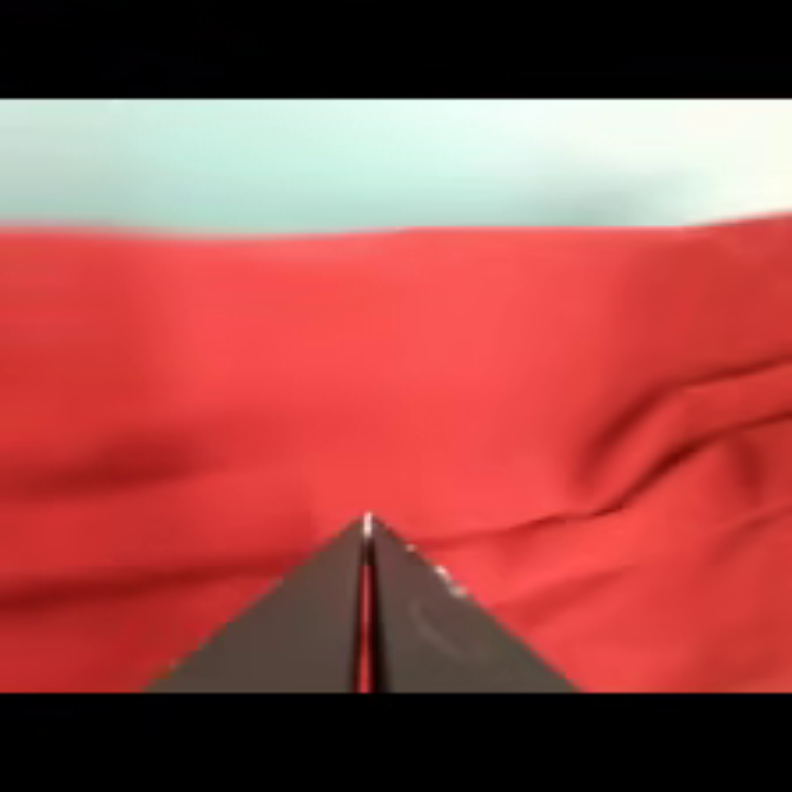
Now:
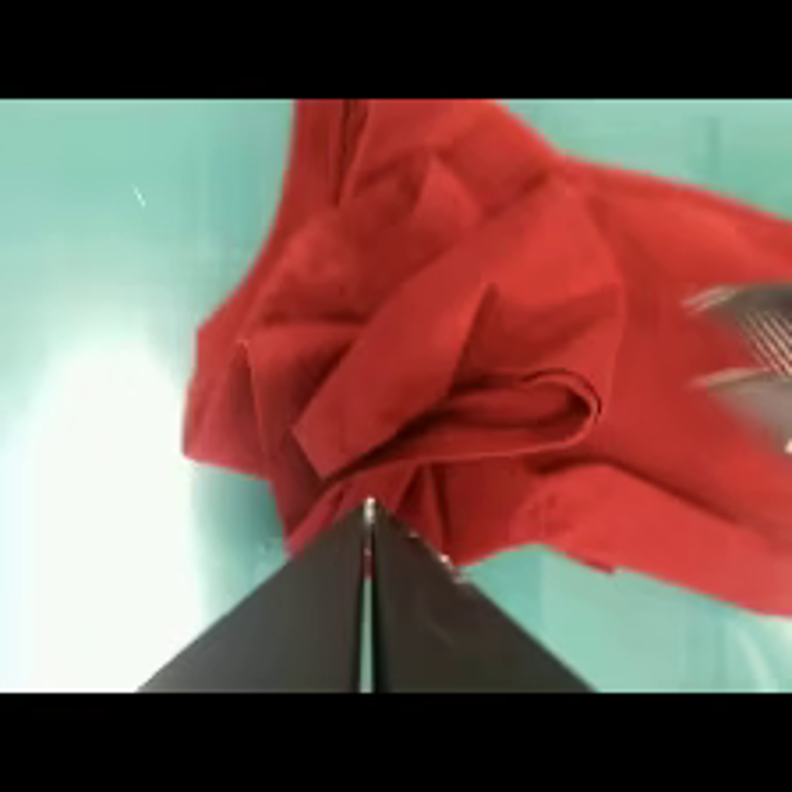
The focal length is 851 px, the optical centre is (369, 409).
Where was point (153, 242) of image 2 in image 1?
out of view
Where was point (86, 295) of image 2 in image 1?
out of view
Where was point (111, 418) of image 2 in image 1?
out of view
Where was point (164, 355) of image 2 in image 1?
out of view
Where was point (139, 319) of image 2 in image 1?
out of view
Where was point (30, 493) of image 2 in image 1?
out of view
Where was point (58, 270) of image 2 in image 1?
out of view
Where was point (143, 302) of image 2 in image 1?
out of view
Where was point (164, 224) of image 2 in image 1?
out of view
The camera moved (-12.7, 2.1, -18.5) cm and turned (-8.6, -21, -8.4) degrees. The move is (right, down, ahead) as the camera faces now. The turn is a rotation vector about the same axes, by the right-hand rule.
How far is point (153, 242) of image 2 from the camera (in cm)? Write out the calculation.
Same point in image 1: out of view, so can't triangulate
Depth ≈ 40.7 cm
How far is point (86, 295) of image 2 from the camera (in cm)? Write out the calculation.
Same point in image 1: out of view, so can't triangulate
Depth ≈ 39.8 cm
